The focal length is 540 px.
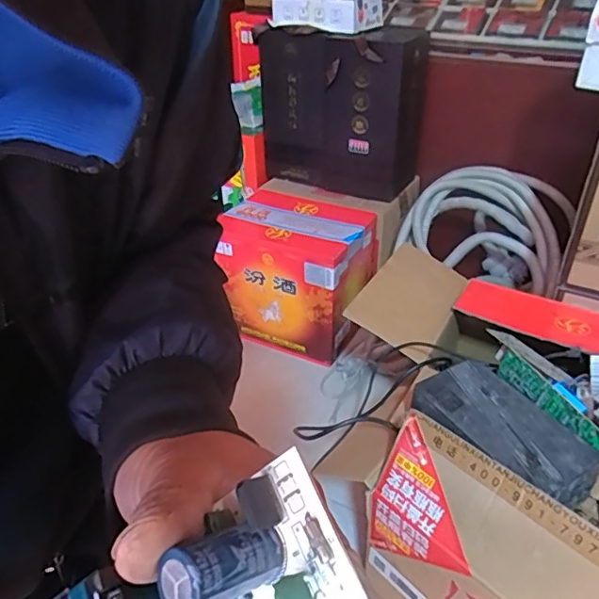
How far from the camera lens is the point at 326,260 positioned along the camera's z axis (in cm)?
108.8

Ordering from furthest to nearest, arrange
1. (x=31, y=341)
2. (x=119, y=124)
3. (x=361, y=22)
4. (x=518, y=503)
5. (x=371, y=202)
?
(x=371, y=202)
(x=361, y=22)
(x=518, y=503)
(x=31, y=341)
(x=119, y=124)

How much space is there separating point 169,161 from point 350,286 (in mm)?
951

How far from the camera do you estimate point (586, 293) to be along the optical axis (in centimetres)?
92.2

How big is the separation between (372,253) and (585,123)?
52.0 cm

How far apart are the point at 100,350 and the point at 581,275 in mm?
859

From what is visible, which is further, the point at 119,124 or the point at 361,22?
the point at 361,22

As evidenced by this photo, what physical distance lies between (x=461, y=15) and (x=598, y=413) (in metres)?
1.016

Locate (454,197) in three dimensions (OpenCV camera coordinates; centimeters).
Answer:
(37.2, -24.5, 128.3)

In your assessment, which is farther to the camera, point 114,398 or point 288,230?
point 288,230

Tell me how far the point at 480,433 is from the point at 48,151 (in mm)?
546

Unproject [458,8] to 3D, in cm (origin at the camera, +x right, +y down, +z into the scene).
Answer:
(37.2, -68.1, 125.4)

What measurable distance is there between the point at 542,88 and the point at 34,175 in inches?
48.03

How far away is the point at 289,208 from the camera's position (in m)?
1.294

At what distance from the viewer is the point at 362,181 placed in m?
1.282

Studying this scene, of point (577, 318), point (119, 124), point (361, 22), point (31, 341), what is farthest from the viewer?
point (361, 22)

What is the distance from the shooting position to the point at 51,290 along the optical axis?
0.837 ft

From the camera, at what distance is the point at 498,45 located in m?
1.164

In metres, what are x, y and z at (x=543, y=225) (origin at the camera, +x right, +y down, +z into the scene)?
(0.563, -0.170, 1.232)

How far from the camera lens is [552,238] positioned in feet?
3.968

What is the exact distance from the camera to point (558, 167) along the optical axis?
4.017 feet

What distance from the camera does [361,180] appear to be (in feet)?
4.204

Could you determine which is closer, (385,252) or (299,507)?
(299,507)
